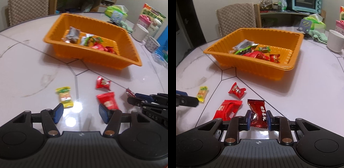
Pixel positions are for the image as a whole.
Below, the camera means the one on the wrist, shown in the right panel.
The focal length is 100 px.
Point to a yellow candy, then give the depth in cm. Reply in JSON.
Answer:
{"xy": [202, 93], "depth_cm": 21.8}

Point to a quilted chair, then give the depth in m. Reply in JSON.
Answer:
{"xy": [236, 18], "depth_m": 0.883}

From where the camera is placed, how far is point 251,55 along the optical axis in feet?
0.857

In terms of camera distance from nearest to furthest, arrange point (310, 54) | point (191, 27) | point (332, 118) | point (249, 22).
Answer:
point (332, 118), point (310, 54), point (249, 22), point (191, 27)

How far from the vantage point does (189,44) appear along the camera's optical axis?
89.04 inches

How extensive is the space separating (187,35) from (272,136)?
3.363 m

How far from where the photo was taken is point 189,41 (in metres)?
2.206

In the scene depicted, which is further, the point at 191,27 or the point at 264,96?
the point at 191,27

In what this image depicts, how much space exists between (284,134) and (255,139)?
11.4 centimetres

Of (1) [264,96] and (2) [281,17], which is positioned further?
(2) [281,17]

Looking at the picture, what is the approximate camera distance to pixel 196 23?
6.222 feet

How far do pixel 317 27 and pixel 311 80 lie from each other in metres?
0.422

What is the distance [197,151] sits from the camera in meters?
0.037

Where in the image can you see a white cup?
(336, 41)

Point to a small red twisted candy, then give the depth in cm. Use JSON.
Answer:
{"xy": [237, 91], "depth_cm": 20.7}

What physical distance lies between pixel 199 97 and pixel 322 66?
1.232 ft

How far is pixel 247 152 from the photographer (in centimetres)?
4.4

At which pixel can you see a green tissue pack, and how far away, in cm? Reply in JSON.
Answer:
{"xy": [317, 22], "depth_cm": 39.9}

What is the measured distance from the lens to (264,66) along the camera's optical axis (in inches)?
8.27

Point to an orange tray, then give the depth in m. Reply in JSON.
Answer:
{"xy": [296, 54], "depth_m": 0.194}

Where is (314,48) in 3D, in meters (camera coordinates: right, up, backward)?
(0.232, 0.156, -0.342)

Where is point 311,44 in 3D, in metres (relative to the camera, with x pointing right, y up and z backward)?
(0.230, 0.179, -0.363)

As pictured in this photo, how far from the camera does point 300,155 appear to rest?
4.0cm
